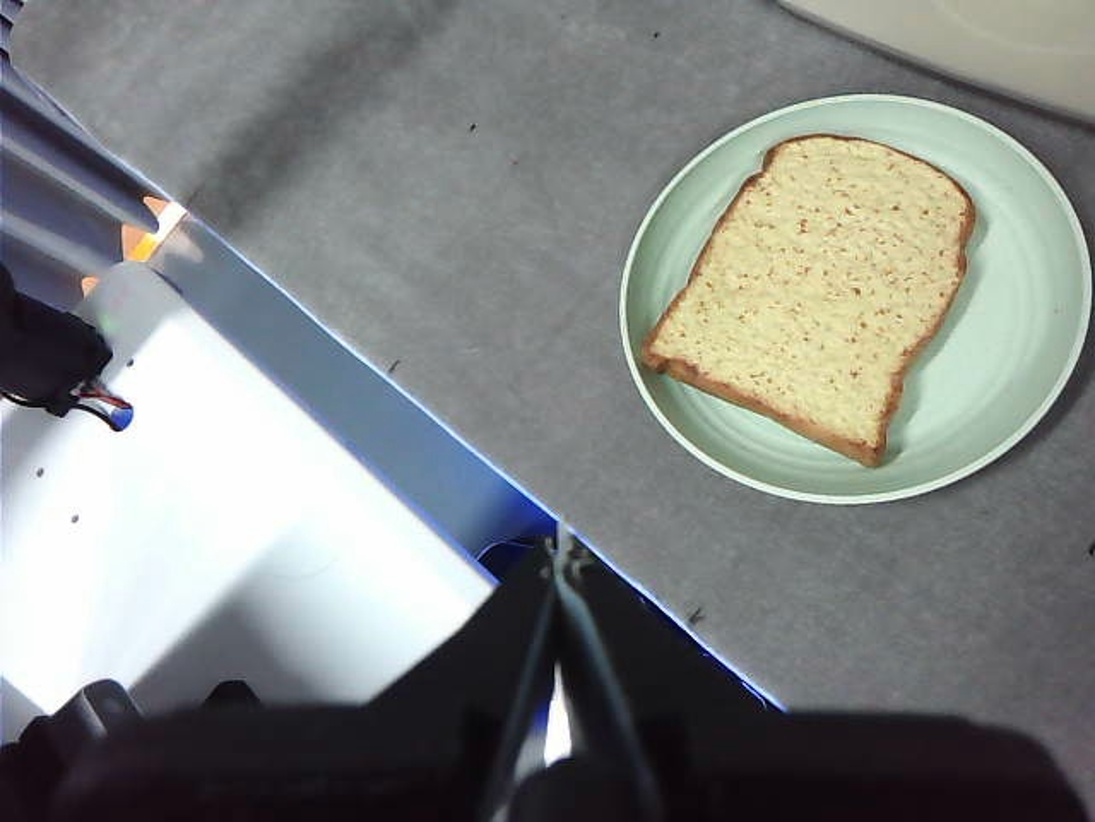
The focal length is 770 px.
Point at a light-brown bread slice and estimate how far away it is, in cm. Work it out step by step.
Pixel: (827, 274)
Opposite edges: (758, 412), (879, 144)
Size in pixels = √((879 − 758)² + (412 − 144)²) = 294 px
Actual size ≈ 14.2 cm
Distance from the camera = focal length × actual size ÷ size in pixels = 770 × 14.2 ÷ 294 = 37.2 cm
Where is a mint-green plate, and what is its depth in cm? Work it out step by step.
Pixel: (998, 363)
Opposite edges: (855, 96), (855, 502)
Size in pixels = 502 − 96 = 406 px
Actual size ≈ 19.5 cm
Distance from the camera = focal length × actual size ÷ size in pixels = 770 × 19.5 ÷ 406 = 37.0 cm
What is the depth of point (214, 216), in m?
0.527
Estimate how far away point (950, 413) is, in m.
0.340
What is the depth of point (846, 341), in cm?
34.5
